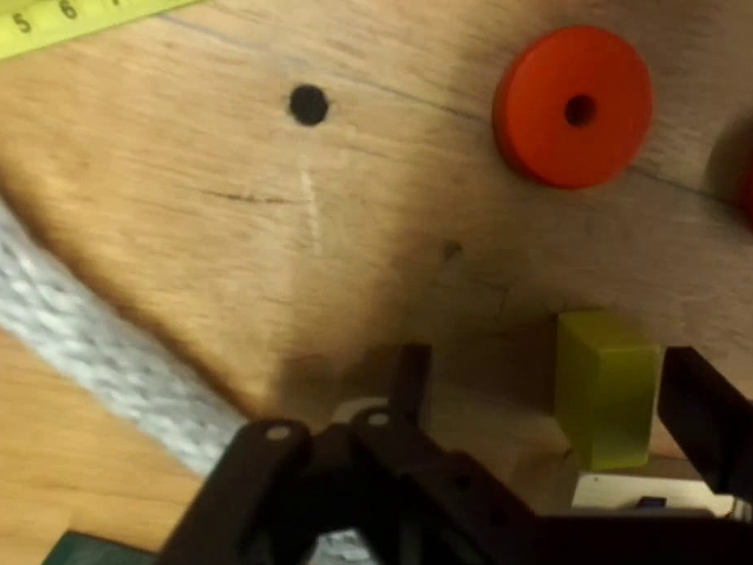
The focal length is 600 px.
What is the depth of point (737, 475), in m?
0.132
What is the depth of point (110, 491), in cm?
15.8
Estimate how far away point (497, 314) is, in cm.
15.6
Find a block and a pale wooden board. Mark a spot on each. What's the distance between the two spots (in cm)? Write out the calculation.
Block: pixel (606, 375), depth ≈ 13.3 cm
Pale wooden board: pixel (257, 230), depth ≈ 14.2 cm
Gap across the image ≈ 8.6 cm
Depth gap = 14.2 - 13.3 = 0.9 cm
Straight-line distance = √(gap across the image² + depth gap²) = √(8.6² + 0.9²) = 8.6 cm
